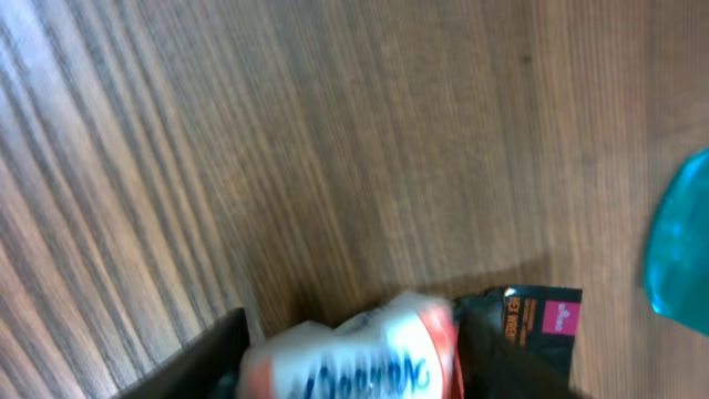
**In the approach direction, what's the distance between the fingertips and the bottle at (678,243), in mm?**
Around 57 mm to go.

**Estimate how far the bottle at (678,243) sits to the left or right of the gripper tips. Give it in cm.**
Something like 13.8 cm to the right.

